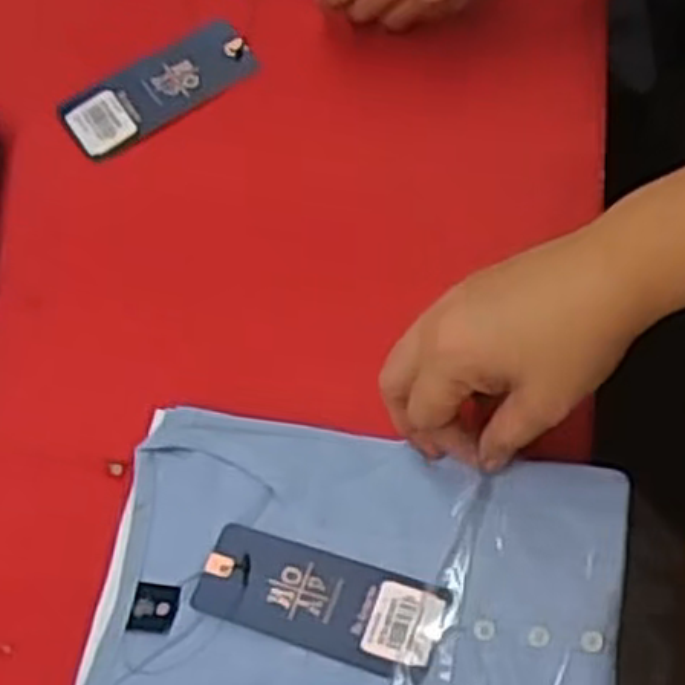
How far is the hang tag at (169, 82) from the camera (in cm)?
66.5
